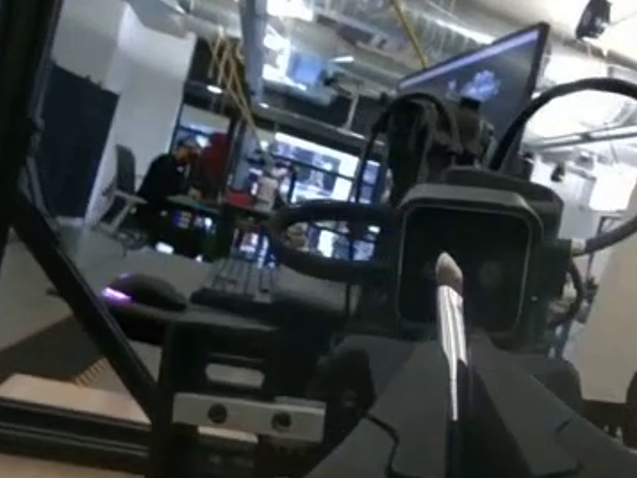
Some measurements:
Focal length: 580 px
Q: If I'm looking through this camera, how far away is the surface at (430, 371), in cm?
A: 8.8 cm
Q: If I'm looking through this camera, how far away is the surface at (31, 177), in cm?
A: 53.7 cm
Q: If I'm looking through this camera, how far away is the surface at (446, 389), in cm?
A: 8.1 cm
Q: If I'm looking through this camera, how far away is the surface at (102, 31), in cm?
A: 494.7 cm
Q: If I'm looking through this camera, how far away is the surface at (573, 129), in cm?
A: 464.9 cm
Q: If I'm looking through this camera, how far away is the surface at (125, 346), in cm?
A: 56.9 cm
